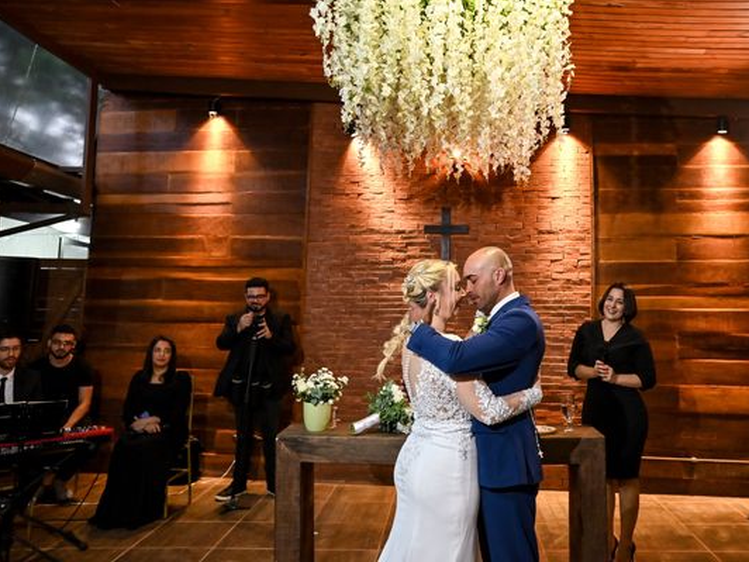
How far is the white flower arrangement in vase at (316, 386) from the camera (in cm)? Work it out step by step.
Edge pixels: (291, 385), (348, 381)
Actual size ≈ 30.8 cm
Size in pixels = √((348 - 291)² + (385 - 381)²) = 57 px
Focal length ≈ 710 px
Depth = focal length · actual size / size in pixels = 710 · 30.8 / 57 = 383.6 cm
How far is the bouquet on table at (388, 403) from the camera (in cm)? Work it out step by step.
Edge pixels: (389, 379), (389, 431)
Actual size ≈ 27.1 cm
Size in pixels = 431 - 379 = 52 px
Depth = focal length · actual size / size in pixels = 710 · 27.1 / 52 = 370.0 cm
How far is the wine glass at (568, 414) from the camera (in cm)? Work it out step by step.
Edge pixels: (566, 393), (569, 430)
Actual size ≈ 19.6 cm
Size in pixels = √((569 - 566)² + (430 - 393)²) = 37 px
Depth = focal length · actual size / size in pixels = 710 · 19.6 / 37 = 376.1 cm
